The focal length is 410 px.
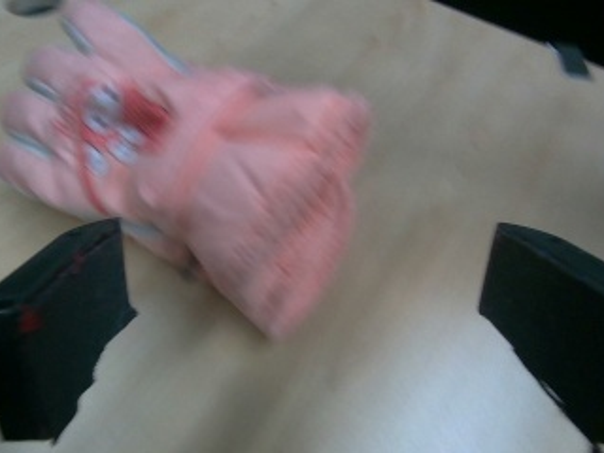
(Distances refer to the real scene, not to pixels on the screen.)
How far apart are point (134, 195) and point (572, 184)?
291 millimetres

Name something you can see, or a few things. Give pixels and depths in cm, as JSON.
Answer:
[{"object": "pink glove", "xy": [197, 189], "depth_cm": 15.9}]

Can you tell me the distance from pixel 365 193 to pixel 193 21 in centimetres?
22.7

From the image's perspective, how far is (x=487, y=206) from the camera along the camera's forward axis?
0.918 feet

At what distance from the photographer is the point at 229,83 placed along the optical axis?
168 millimetres

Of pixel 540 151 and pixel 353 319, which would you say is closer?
pixel 353 319

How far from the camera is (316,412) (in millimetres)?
196

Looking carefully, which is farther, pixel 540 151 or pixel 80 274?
pixel 540 151

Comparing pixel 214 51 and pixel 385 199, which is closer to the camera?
pixel 385 199

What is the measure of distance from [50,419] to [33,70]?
0.668 feet

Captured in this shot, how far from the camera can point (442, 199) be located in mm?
278

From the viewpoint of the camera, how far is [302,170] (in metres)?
0.152

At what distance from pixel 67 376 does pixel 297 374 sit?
151 millimetres

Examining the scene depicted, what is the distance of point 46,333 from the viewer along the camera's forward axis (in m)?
0.061

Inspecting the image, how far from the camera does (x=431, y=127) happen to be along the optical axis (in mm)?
316

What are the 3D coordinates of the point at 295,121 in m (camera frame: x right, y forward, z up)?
(-0.003, 0.154, 0.039)

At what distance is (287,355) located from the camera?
0.209 metres

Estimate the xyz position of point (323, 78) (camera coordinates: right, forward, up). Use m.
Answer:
(0.017, 0.332, 0.119)
